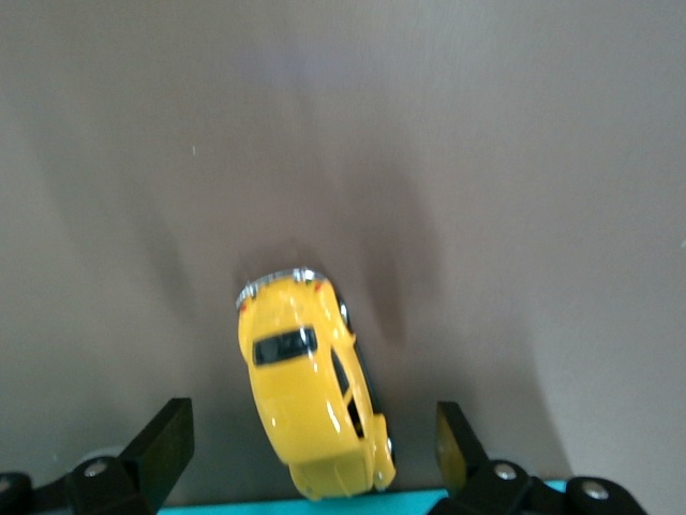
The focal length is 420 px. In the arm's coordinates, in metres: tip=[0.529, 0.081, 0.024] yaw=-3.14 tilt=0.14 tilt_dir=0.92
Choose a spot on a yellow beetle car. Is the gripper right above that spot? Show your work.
Yellow beetle car: at (311, 397)
Going straight down, the gripper lands at: (318, 410)
Gap right in the picture ≈ -0.001 m
Gap up in the picture ≈ 0.012 m
Picture right, in the arm's axes = (cos(yaw), sin(yaw)) = (cos(-3.14), sin(-3.14)) = (-1.000, -0.002)
Picture up, in the arm's axes = (-sin(yaw), cos(yaw)) = (0.002, -1.000)
Move = gap right × picture right + gap up × picture up = -0.001 × (-1.000, -0.002) + 0.012 × (0.002, -1.000) = (0.001, -0.012) m
New position = tip + move = (0.529, 0.081) + (0.001, -0.012) = (0.530, 0.069) m
Length of the move = √(0.001² + (-0.012)²) = 0.012 m
Lined up (within 0.02 m)? 0.012 < 0.02, so yes
